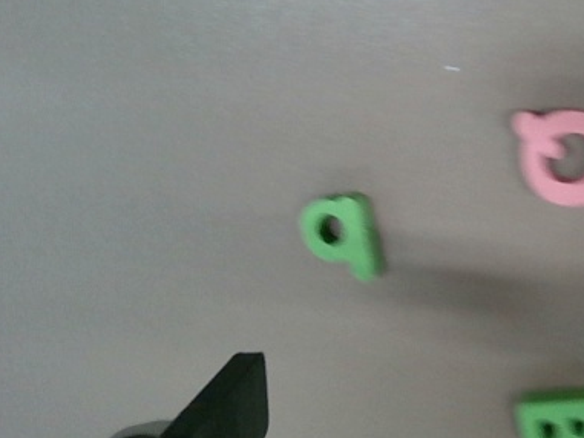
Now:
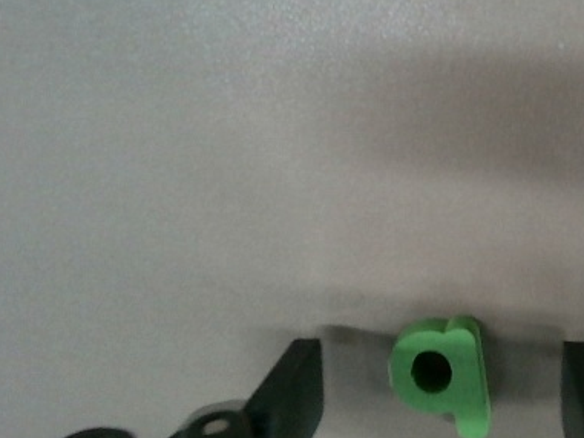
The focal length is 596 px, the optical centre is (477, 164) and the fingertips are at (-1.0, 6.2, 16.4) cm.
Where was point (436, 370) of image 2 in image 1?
[333, 228]
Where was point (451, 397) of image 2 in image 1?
[346, 248]
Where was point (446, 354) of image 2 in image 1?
[341, 217]
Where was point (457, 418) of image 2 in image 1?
[352, 264]
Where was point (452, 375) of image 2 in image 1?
[347, 232]
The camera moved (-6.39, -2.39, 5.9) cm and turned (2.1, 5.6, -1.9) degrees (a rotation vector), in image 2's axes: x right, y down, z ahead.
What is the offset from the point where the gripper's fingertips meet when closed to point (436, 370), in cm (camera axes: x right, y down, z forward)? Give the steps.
Match in image 1: (333, 228)
Lens distortion: small
Corrected for the turn = (333, 228) rotated by (-2.1, -5.6, 1.9) degrees = (266, 246)
Disparity in x = 266 - 436 = -170 px
Pixels from centre = 266 - 477 = -211 px
Depth = (focal length * move right - pixels from centre * move ahead) / disparity = (596 * (-6.39) - (-211) * 5.9) / (-170) = (-3808.44 - (-1244.9)) / (-170) = -2563.54 / (-170) = 15.1 cm
Right of the camera = (x - centre x) * depth / focal length = (436 - 477) * 15.1 / 596 = -1.0 cm
Down from the camera = (y - centre y) * depth / focal length = (370 - 164) * 15.1 / 596 = 5.2 cm
Offset = (right, down, depth) - fingertips = (-1.0, 5.2, 15.1) - (-1.0, 6.2, 16.4) = (0.0, -1.0, -1.3) cm
Between the fingers? maybe
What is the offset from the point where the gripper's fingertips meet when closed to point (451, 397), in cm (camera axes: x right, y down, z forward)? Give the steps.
Match in image 1: (346, 248)
Lens distortion: small
Corrected for the turn = (346, 248) rotated by (-2.1, -5.6, 1.9) degrees = (279, 267)
Disparity in x = 279 - 451 = -172 px
Pixels from centre = 279 - 477 = -198 px
Depth = (focal length * move right - pixels from centre * move ahead) / disparity = (596 * (-6.39) - (-198) * 5.9) / (-172) = (-3808.44 - (-1168.2)) / (-172) = -2640.24 / (-172) = 15.4 cm
Right of the camera = (x - centre x) * depth / focal length = (451 - 477) * 15.4 / 596 = -0.7 cm
Down from the camera = (y - centre y) * depth / focal length = (397 - 164) * 15.4 / 596 = 6.0 cm
Offset = (right, down, depth) - fingertips = (-0.7, 6.0, 15.4) - (-1.0, 6.2, 16.4) = (0.3, -0.2, -1.0) cm
Between the fingers? yes
